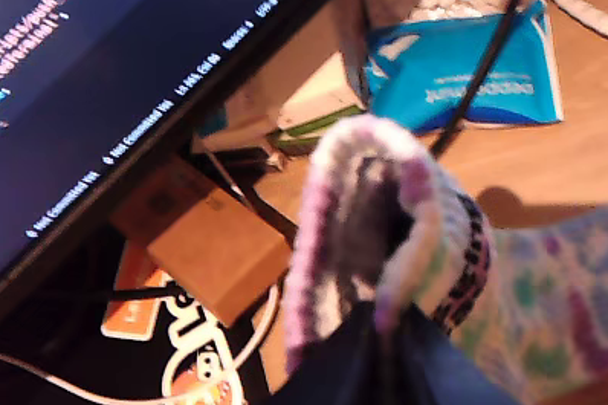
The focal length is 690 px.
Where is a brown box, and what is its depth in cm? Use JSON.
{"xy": [217, 248], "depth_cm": 37.4}
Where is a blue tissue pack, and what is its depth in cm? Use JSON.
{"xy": [420, 64], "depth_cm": 40.5}
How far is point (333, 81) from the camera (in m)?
0.381
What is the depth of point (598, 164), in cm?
37.8
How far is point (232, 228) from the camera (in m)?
0.377
